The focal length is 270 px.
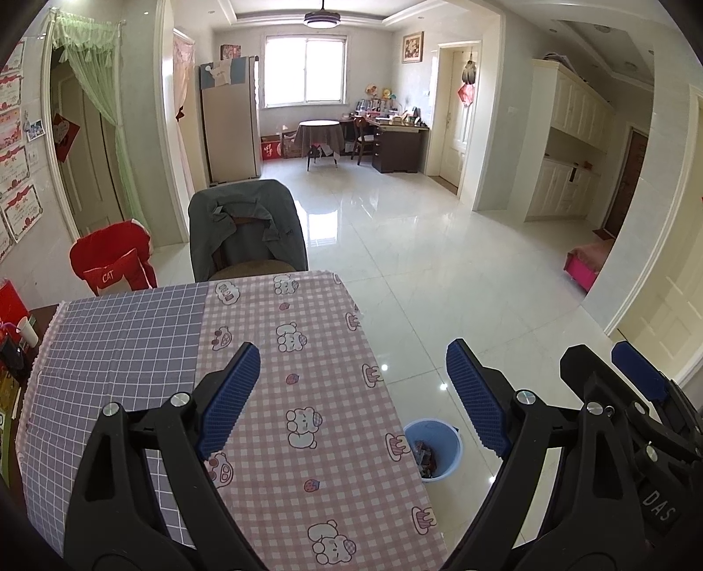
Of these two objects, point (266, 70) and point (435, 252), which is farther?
point (266, 70)

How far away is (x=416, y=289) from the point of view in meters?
1.767

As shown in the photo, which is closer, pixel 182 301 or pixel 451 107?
pixel 182 301

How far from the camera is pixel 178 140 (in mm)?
1836

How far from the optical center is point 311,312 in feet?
2.031

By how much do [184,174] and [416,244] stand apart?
2186 mm

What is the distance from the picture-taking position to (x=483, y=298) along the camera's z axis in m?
1.704

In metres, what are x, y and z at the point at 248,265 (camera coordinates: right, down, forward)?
(-0.507, -0.024, 1.260)

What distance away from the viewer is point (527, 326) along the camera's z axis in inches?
58.78

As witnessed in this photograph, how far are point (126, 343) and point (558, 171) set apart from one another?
3977 mm

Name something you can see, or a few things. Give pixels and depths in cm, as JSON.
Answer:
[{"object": "pink checked tablecloth", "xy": [307, 395], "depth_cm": 45.3}]

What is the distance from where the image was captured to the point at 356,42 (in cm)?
349.4

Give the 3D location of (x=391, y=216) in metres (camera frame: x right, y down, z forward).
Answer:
(0.385, -0.529, 2.596)

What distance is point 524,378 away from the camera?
1.184 meters

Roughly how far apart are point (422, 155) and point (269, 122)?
103.72 inches

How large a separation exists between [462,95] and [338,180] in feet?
6.816

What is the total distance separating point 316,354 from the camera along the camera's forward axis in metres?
0.529

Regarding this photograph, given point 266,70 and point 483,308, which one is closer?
point 483,308
